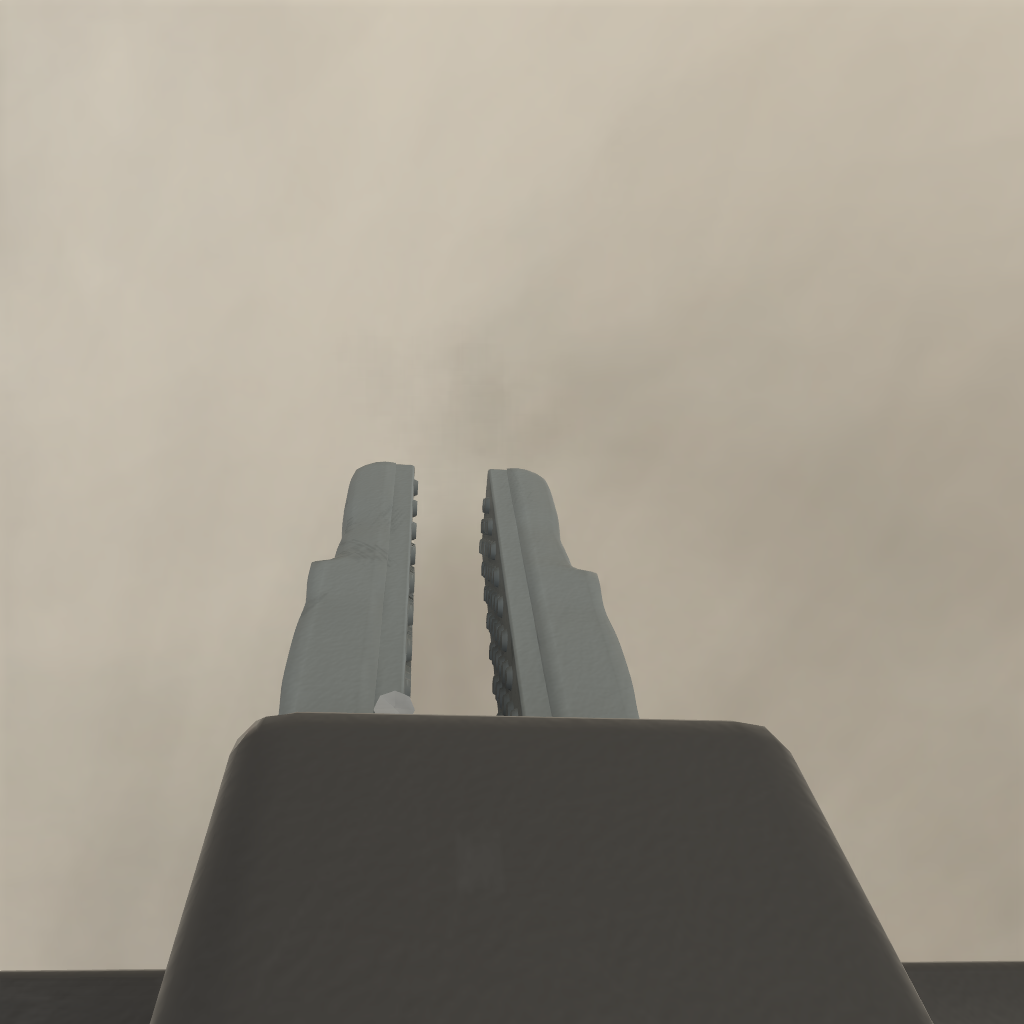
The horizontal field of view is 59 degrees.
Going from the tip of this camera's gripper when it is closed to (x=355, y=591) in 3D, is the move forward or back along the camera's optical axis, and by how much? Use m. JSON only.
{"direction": "back", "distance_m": 0.047}

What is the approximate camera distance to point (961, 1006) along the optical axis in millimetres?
61

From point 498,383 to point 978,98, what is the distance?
114 millimetres

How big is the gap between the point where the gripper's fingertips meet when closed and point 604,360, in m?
0.057

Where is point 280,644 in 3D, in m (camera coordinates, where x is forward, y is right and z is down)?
(0.228, -0.058, 0.033)

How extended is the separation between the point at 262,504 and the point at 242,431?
1.8 cm

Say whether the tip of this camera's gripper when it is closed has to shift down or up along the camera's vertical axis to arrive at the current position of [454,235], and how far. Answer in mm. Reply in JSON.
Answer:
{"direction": "up", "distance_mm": 57}

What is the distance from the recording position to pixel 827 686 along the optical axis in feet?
0.812

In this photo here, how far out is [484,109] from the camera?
0.178 metres

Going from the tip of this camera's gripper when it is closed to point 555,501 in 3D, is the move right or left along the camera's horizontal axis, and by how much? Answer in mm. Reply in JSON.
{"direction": "right", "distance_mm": 22}

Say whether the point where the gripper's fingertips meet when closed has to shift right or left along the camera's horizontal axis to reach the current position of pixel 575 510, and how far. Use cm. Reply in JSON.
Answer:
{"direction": "right", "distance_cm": 2.7}

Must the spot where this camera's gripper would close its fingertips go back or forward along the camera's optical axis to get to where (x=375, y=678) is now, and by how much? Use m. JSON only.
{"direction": "back", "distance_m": 0.064}

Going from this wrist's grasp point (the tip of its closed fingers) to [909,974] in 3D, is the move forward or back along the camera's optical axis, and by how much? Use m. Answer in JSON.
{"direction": "back", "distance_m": 0.105}

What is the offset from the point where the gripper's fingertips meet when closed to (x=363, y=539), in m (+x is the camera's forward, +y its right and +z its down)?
(-0.033, -0.010, 0.005)

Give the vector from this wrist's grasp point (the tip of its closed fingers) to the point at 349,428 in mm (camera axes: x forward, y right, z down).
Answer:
(36, -25, -18)

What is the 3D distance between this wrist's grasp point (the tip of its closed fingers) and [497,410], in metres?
0.044

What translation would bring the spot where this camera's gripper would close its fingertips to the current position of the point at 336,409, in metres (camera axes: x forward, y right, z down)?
(0.034, -0.028, -0.022)

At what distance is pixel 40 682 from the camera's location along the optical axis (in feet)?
0.745

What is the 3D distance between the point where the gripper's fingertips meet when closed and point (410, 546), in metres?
0.033

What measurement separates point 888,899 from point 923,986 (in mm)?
259
